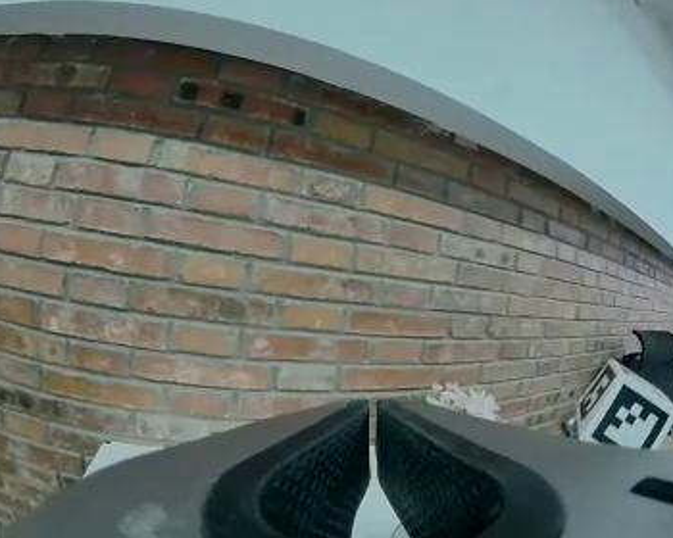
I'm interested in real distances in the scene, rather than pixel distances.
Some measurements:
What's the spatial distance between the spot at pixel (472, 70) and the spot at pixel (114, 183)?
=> approximately 62.7 centimeters
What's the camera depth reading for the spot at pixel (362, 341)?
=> approximately 54.2 centimeters
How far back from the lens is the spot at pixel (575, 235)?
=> approximately 72.0 centimeters
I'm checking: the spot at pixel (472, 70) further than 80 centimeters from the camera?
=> no
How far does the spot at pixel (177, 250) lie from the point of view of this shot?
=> approximately 44.1 centimeters
